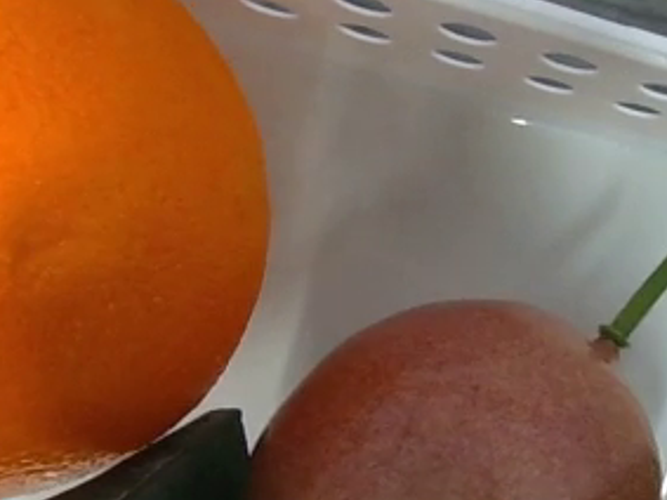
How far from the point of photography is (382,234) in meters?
0.17

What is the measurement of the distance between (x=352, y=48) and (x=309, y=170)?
2.3 centimetres

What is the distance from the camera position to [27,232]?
0.328 feet

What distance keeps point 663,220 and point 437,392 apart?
0.07m

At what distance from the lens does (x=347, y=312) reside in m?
0.17

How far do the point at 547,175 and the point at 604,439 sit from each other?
0.06 m

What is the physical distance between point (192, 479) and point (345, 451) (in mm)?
20

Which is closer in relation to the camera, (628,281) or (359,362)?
(359,362)

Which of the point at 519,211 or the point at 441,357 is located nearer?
the point at 441,357

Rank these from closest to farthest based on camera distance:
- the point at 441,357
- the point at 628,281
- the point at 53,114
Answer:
the point at 53,114, the point at 441,357, the point at 628,281

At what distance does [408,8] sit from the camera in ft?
0.41

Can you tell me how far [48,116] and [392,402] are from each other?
5.4cm

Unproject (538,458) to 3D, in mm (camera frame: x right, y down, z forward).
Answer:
(26, 27, 116)

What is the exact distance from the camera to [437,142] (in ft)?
0.54

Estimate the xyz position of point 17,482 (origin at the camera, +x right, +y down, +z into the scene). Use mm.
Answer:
(-36, 27, 113)

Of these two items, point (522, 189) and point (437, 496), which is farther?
point (522, 189)

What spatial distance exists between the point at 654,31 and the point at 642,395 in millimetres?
74

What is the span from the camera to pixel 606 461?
0.12 meters

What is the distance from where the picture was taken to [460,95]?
163 millimetres

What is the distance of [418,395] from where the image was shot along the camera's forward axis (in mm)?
123

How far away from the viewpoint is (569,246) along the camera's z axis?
163mm

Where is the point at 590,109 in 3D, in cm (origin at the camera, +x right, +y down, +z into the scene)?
(4.2, -2.3, 14.8)

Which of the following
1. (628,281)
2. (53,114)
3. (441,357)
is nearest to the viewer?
(53,114)
